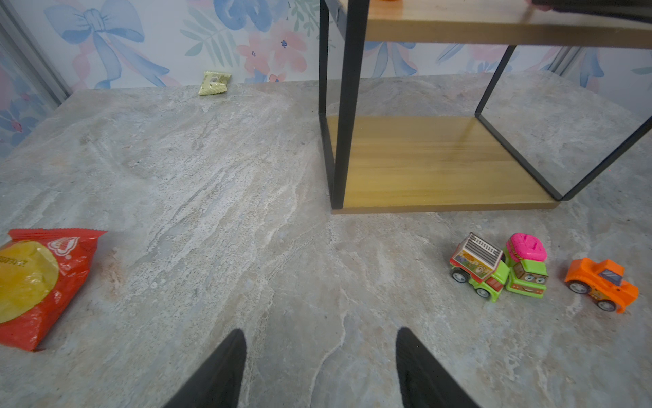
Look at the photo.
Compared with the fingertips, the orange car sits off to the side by 25.1 cm right.
